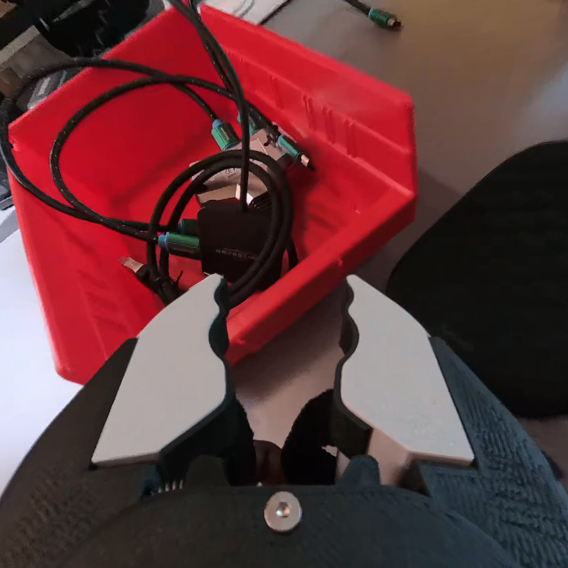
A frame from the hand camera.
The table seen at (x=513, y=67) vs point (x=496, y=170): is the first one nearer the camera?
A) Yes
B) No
B)

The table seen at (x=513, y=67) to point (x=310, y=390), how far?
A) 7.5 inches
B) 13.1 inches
B)

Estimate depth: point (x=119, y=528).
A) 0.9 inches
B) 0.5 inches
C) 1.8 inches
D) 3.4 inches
C)

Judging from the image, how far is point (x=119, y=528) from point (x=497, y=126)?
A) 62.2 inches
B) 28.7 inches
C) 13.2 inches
C)

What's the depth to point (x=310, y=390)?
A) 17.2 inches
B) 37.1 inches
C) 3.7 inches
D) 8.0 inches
D)

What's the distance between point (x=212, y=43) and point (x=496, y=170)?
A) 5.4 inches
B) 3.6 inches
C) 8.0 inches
C)

